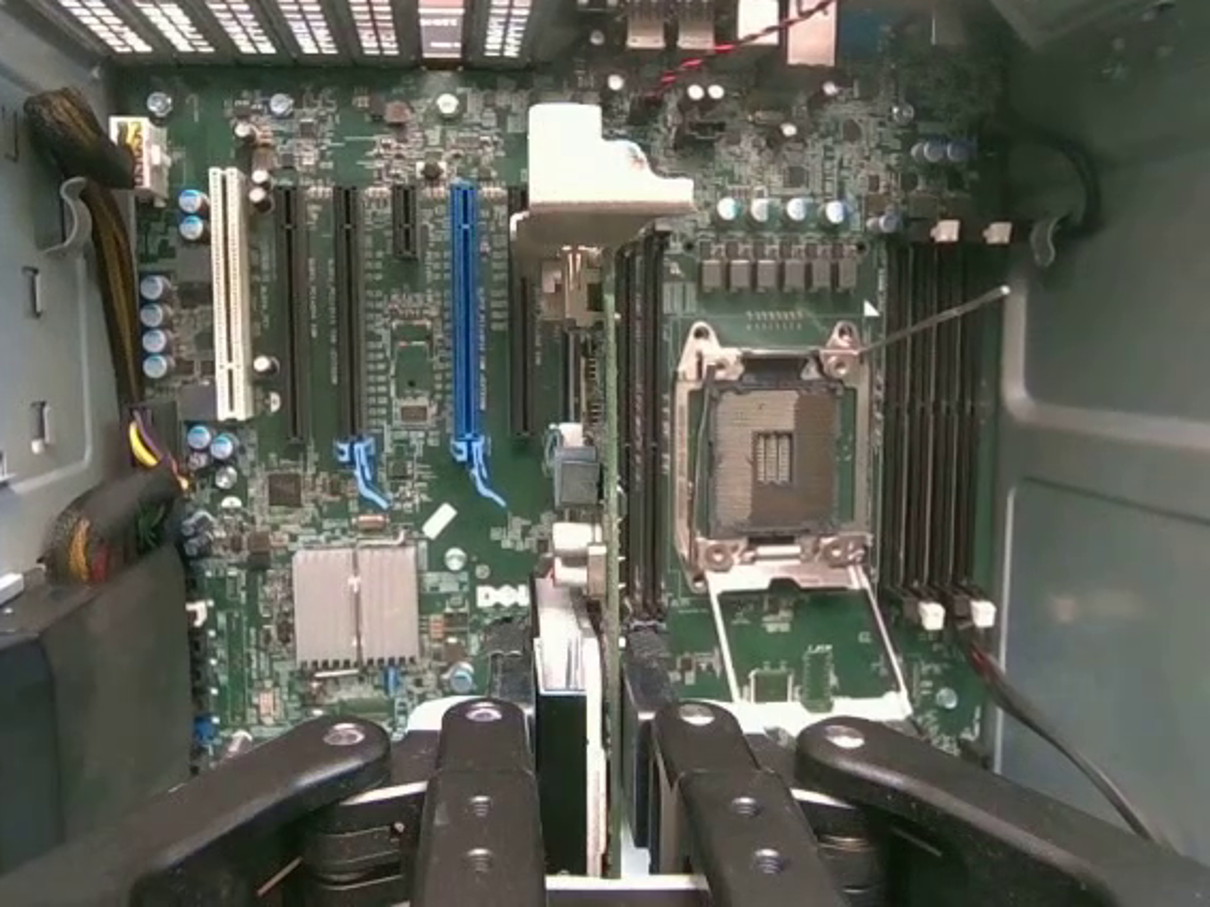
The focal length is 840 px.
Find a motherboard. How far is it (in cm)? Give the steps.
Pixel: (383, 374)
Edges: (170, 399), (993, 385)
Span in pixels = sqrt((993 - 170)**2 + (399 - 385)**2) = 823 px
Actual span ~ 31.0 cm
Depth = focal length * actual span / span in pixels = 840 * 31.0 / 823 = 31.6 cm
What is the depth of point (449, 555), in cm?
31.1
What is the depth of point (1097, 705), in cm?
27.9
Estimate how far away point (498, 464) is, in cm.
31.2
